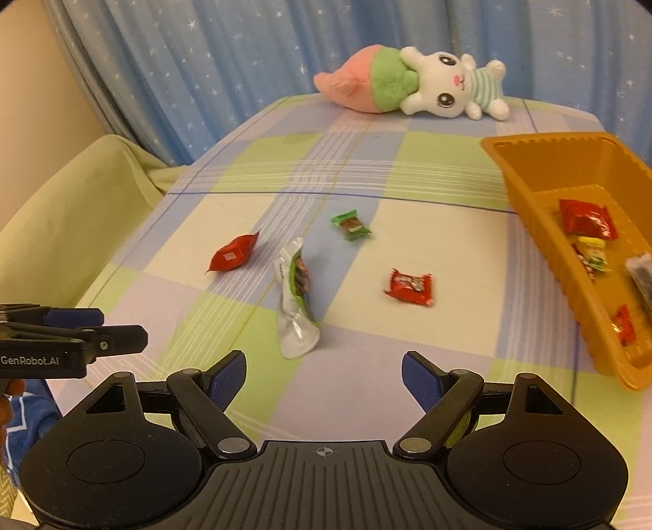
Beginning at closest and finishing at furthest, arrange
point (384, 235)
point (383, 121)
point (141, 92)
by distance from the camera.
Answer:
point (384, 235), point (383, 121), point (141, 92)

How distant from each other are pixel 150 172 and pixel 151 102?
12.73 inches

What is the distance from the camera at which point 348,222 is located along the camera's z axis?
32.5 cm

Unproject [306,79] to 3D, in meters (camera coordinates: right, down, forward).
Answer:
(-0.052, -0.509, 0.744)

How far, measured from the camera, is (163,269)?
0.38 m

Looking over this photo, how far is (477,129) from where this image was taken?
423mm

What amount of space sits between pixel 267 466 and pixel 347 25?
2.781 feet

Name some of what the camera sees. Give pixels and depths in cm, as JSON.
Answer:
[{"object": "orange plastic tray", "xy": [544, 160], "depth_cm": 27.2}, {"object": "small red candy", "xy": [409, 287], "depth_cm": 24.8}]

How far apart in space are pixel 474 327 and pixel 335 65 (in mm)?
742

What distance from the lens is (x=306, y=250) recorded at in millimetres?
331

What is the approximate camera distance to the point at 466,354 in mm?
211

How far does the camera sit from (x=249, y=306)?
0.978ft

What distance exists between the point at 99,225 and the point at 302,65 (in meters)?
1.01

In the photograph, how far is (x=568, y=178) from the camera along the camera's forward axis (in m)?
0.28

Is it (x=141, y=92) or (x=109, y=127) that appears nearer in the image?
(x=141, y=92)

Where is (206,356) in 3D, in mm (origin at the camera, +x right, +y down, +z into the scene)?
(-113, 86, 269)

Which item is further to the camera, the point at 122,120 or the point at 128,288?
the point at 122,120

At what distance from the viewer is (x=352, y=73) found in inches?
17.98
